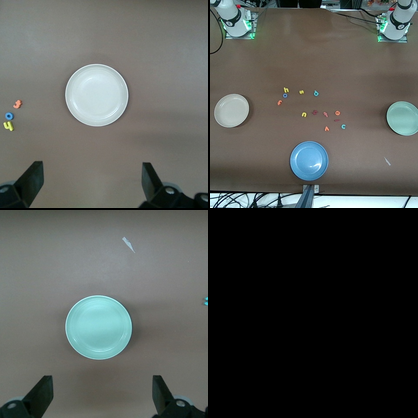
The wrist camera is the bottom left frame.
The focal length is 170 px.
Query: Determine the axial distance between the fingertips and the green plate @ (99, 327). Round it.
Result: Close to 36 centimetres.
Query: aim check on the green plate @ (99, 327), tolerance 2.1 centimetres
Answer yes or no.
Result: No
